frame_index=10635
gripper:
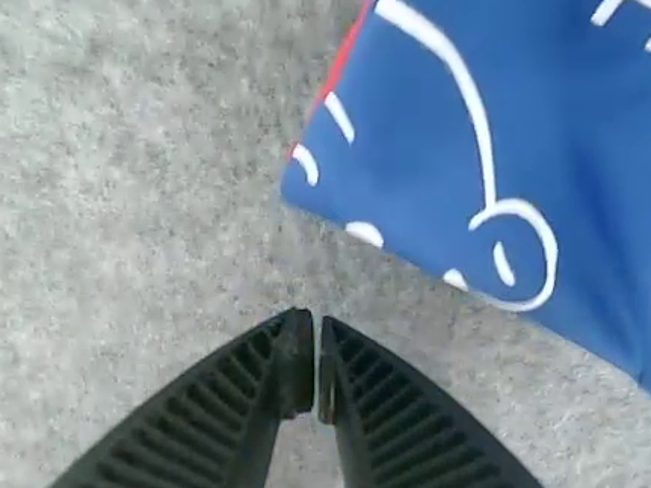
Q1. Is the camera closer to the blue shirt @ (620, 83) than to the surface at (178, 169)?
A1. Yep.

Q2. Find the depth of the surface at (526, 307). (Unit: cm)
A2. 16.8

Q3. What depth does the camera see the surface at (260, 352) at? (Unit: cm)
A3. 12.5

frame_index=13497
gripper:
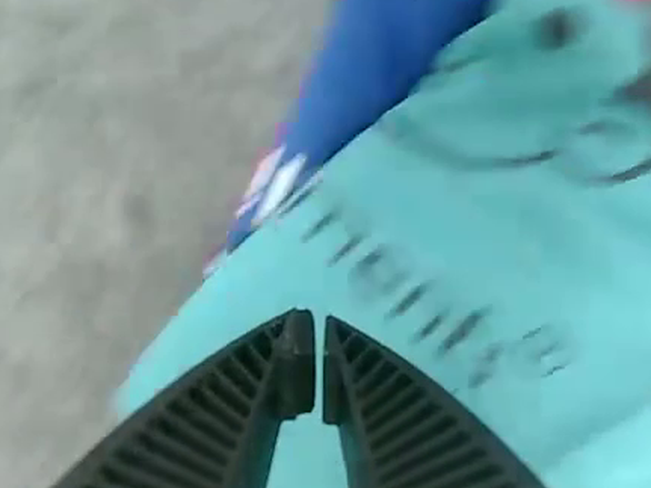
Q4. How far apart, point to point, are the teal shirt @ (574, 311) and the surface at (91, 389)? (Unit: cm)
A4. 16.1

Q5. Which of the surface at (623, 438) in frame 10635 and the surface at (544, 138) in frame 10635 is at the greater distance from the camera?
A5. surface at (623, 438) in frame 10635

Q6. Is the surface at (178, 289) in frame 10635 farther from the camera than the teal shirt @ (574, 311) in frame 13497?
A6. Yep.

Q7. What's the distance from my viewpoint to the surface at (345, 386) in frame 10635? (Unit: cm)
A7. 11.2

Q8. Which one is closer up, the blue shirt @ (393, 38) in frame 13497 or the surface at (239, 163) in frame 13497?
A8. blue shirt @ (393, 38) in frame 13497

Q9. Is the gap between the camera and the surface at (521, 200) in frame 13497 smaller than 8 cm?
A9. Nope.

